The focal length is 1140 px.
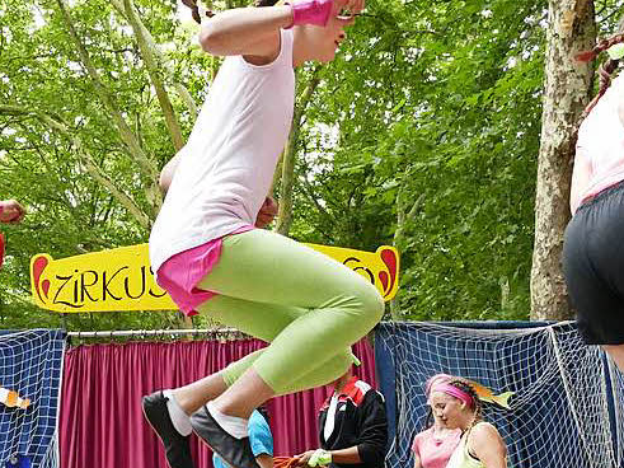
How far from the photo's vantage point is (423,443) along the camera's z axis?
24.0 feet

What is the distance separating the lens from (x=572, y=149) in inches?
337

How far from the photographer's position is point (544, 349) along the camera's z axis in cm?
877

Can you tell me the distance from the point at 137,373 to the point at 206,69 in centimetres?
1014

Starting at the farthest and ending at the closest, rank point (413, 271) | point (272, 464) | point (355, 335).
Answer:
point (413, 271), point (272, 464), point (355, 335)

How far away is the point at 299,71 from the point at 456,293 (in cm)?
390

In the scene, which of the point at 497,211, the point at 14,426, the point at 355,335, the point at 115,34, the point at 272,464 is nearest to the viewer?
the point at 355,335

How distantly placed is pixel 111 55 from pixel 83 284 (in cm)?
970

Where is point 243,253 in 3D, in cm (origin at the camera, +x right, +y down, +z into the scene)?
(-20, 6, 330)

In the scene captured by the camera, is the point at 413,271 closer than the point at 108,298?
No

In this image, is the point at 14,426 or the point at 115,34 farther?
the point at 115,34

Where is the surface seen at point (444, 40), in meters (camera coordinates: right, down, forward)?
(1.64, -2.40, 14.28)

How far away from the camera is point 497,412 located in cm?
883

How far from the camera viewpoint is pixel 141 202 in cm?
2095

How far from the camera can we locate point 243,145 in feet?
11.3

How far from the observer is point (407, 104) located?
49.3 feet

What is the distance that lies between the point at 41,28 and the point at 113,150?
7.76 ft

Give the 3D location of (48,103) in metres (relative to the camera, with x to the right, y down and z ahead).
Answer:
(-4.25, -2.10, 18.61)

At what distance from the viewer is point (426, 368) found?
348 inches

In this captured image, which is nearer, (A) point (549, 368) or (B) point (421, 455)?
(B) point (421, 455)

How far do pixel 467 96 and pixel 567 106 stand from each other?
4.47 metres

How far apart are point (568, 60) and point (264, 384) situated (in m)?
6.00

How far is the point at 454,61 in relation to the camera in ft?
44.5
